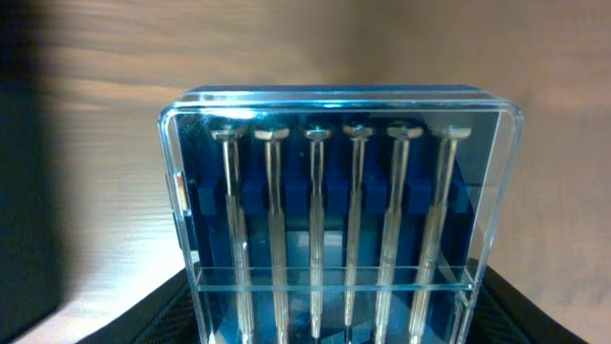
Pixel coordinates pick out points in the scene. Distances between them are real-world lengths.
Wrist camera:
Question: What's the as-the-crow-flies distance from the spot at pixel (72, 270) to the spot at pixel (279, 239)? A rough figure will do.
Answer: 29 cm

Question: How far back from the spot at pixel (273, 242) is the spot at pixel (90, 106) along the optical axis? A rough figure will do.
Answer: 20 cm

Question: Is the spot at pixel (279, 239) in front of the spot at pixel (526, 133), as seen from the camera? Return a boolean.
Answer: true

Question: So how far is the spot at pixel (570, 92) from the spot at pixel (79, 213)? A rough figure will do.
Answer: 45 cm

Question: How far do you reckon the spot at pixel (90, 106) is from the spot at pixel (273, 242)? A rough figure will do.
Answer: 27 cm

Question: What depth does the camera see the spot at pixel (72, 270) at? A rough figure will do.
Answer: 28 cm

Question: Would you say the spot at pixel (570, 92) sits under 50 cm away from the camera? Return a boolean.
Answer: true

